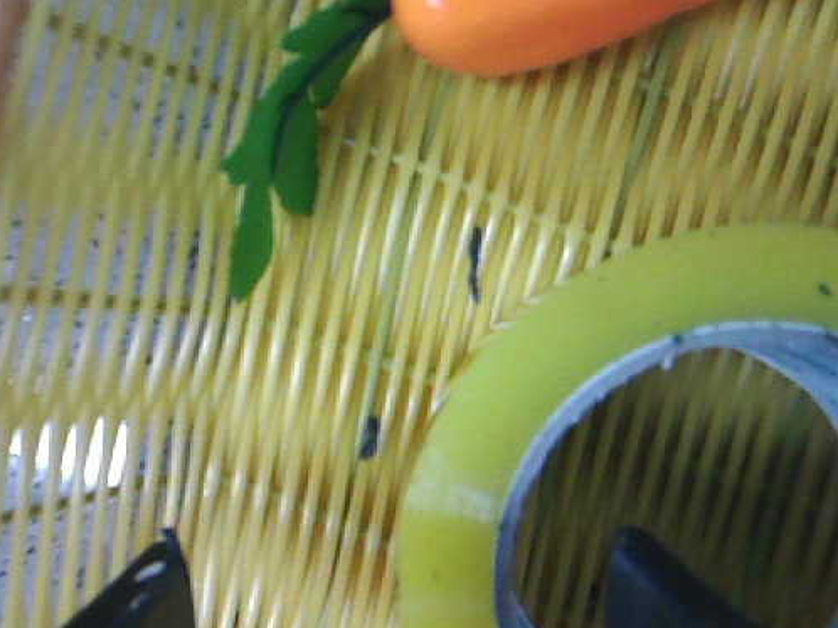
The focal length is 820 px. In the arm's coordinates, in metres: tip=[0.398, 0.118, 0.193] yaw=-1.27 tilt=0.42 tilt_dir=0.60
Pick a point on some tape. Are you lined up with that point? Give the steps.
Tape: at (816, 303)
Where the gripper would land: (403, 575)
Error right in the picture ~ 0.064 m
Error up in the picture ~ 0.040 m
Picture right, in the arm's axes = (cos(yaw), sin(yaw)) = (cos(-1.27), sin(-1.27)) = (0.296, -0.955)
Picture up, in the arm's axes = (-sin(yaw), cos(yaw)) = (0.955, 0.296)
Move = error right * picture right + error up * picture up = 0.064 * (0.296, -0.955) + 0.040 * (0.955, 0.296) = (0.057, -0.049) m
Goal = tip + move = (0.398, 0.118) + (0.057, -0.049) = (0.455, 0.069) m
Length of the move = sqrt(0.057**2 + (-0.049)**2) = 0.075 m
Lined up (within 0.02 m)? 0.075 >= 0.02, so no
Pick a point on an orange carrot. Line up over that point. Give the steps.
Orange carrot: at (488, 31)
Where the gripper would land: (403, 575)
Error right in the picture ~ 0.017 m
Error up in the picture ~ 0.094 m
Picture right, in the arm's axes = (cos(yaw), sin(yaw)) = (cos(-1.27), sin(-1.27)) = (0.296, -0.955)
Picture up, in the arm's axes = (-sin(yaw), cos(yaw)) = (0.955, 0.296)
Move = error right * picture right + error up * picture up = 0.017 * (0.296, -0.955) + 0.094 * (0.955, 0.296) = (0.095, 0.012) m
Goal = tip + move = (0.398, 0.118) + (0.095, 0.012) = (0.493, 0.130) m
Length of the move = sqrt(0.095**2 + 0.012**2) = 0.096 m
Lined up before the move (within 0.02 m)? 0.096 >= 0.02, so no
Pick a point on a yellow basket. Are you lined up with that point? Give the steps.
Yellow basket: at (63, 221)
Where the gripper would land: (403, 575)
Error right in the picture ~ -0.059 m
Error up in the picture ~ 0.061 m
Picture right, in the arm's axes = (cos(yaw), sin(yaw)) = (cos(-1.27), sin(-1.27)) = (0.296, -0.955)
Picture up, in the arm's axes = (-sin(yaw), cos(yaw)) = (0.955, 0.296)
Move = error right * picture right + error up * picture up = -0.059 * (0.296, -0.955) + 0.061 * (0.955, 0.296) = (0.041, 0.074) m
Goal = tip + move = (0.398, 0.118) + (0.041, 0.074) = (0.439, 0.192) m
Length of the move = sqrt(0.041**2 + 0.074**2) = 0.085 m
Lined up (within 0.02 m)? 0.085 >= 0.02, so no
